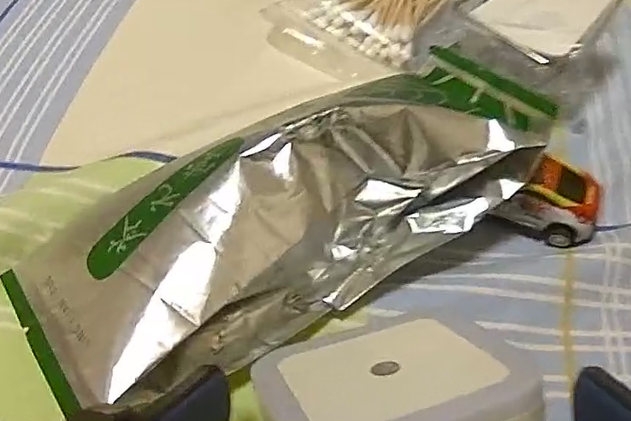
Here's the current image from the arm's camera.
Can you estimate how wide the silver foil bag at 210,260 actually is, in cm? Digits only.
6
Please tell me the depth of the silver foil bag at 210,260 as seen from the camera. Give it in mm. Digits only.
178
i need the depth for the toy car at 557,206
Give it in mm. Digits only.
233
